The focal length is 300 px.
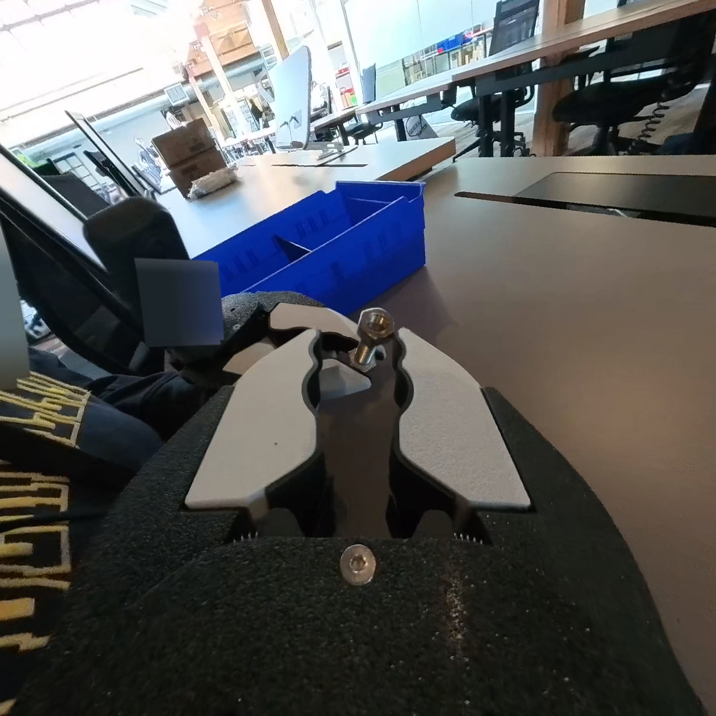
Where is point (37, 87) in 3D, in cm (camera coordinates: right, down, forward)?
(-423.7, -357.7, 397.1)

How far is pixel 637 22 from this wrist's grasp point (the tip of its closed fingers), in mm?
1808

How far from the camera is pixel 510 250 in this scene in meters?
0.383

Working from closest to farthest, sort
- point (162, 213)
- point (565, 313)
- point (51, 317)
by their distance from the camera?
point (162, 213), point (565, 313), point (51, 317)

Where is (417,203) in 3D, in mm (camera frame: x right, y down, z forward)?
(70, -183, 356)

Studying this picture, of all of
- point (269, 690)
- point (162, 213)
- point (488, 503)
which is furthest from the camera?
point (162, 213)

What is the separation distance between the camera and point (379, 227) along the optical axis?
0.341 meters

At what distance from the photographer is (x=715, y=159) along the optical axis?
1.260 feet

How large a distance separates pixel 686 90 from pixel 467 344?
2.270 meters

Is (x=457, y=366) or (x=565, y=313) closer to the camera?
(x=457, y=366)

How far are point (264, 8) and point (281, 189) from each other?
614.7 centimetres

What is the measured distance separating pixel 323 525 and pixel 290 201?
79.2 cm

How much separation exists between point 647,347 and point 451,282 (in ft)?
0.648

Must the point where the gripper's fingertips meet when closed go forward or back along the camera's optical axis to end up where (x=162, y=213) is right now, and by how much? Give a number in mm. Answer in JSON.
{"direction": "forward", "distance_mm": 30}

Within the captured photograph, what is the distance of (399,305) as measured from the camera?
0.372m

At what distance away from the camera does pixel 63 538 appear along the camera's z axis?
0.135 m

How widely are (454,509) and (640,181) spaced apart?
563 millimetres

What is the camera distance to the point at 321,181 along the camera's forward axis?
32.85 inches

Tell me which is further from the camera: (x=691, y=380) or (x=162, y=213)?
(x=691, y=380)

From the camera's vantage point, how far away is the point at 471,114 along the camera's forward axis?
2.403 meters

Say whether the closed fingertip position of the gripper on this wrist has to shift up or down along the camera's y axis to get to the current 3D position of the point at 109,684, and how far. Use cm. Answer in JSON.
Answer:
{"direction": "down", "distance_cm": 5.1}

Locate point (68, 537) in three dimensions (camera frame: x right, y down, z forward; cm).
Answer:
(-13.1, 8.2, 13.6)

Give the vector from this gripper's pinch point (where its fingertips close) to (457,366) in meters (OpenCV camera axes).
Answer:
(0.034, 0.013, -0.042)

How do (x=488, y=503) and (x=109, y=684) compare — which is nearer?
(x=109, y=684)

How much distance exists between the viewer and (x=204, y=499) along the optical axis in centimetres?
6.2

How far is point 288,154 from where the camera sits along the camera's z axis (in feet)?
4.848

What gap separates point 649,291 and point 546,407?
161 millimetres
